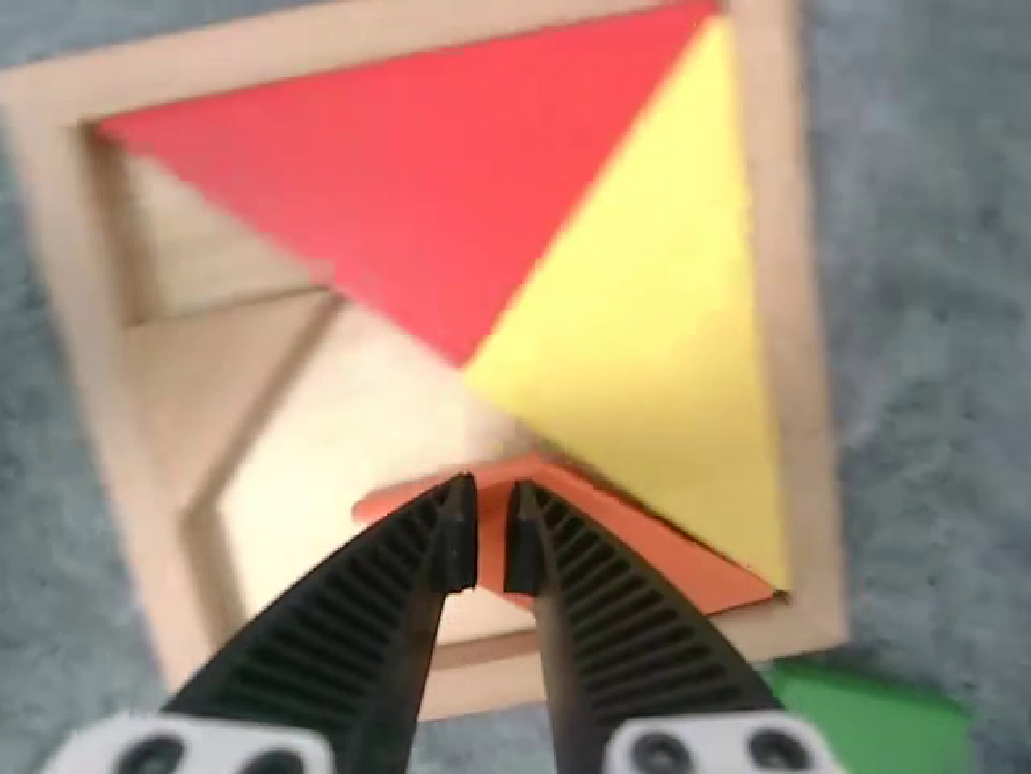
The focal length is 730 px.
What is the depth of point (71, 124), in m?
0.114
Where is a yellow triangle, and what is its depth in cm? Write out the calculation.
Pixel: (624, 353)
Endpoints: (495, 330), (754, 302)
Apparent size = √((754 − 495)² + (330 − 302)²) = 261 px
Actual size ≈ 4.1 cm
Distance = focal length × actual size / apparent size = 730 × 4.1 / 261 = 11.5 cm
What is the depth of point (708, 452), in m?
0.119
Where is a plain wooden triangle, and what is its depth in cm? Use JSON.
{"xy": [210, 371], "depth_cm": 12.4}
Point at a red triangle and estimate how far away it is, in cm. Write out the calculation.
Pixel: (421, 176)
Endpoints: (406, 57), (466, 359)
Apparent size = √((466 − 406)² + (359 − 57)²) = 308 px
Actual size ≈ 4.7 cm
Distance = focal length × actual size / apparent size = 730 × 4.7 / 308 = 11.1 cm
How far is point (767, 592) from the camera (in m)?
0.124
